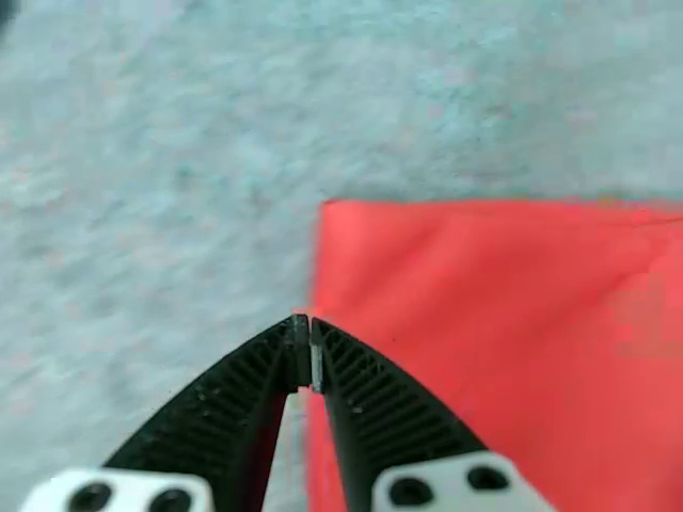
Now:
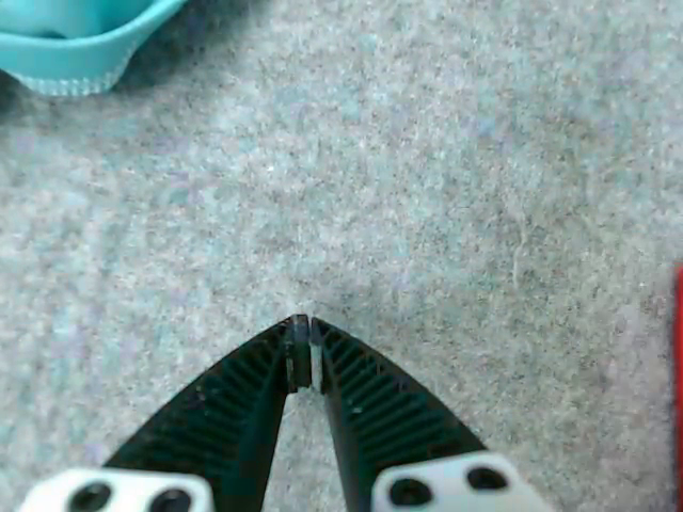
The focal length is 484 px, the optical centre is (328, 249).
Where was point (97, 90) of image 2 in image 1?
out of view
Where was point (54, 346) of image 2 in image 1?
out of view
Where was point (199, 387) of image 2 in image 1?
on the gripper
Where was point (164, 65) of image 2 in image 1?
out of view
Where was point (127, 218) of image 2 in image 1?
out of view
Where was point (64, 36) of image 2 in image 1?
out of view
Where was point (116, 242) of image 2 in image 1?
out of view
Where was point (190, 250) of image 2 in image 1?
out of view
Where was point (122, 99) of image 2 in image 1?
out of view
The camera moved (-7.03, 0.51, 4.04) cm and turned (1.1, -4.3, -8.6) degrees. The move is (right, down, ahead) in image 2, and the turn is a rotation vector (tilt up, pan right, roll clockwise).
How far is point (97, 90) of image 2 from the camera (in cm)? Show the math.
Same point in image 1: out of view, so can't triangulate
Depth ~ 11.9 cm
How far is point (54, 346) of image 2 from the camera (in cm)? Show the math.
Same point in image 1: out of view, so can't triangulate
Depth ~ 13.2 cm
